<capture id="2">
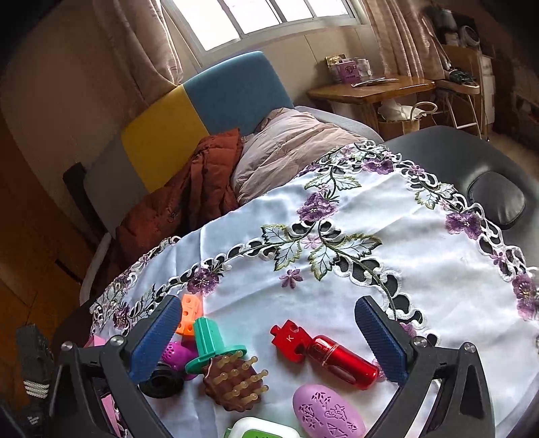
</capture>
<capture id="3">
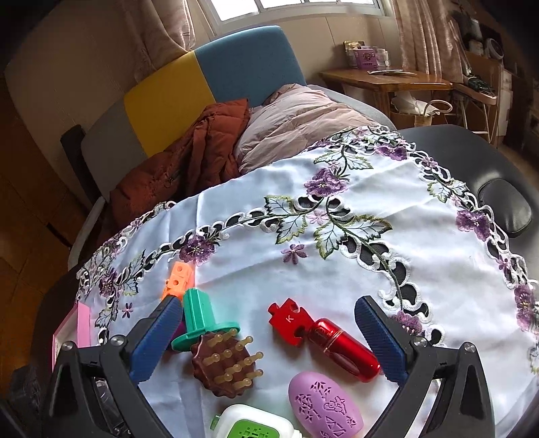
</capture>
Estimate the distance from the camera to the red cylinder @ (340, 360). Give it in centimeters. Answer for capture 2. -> 14.3 cm.
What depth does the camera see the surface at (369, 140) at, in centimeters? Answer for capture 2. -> 38.0 cm.
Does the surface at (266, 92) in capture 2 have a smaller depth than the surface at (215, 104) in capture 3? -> No.
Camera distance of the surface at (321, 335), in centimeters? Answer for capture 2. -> 17.2 cm.
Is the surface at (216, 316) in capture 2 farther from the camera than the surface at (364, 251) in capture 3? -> Yes.
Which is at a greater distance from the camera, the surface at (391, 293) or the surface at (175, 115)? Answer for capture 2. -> The surface at (175, 115).
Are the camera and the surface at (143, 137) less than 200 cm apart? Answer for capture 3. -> Yes.
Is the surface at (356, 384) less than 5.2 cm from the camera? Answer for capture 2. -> No.
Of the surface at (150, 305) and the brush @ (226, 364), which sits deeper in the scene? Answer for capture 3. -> The surface at (150, 305).
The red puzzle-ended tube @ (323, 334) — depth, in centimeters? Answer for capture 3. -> 14.9 cm.
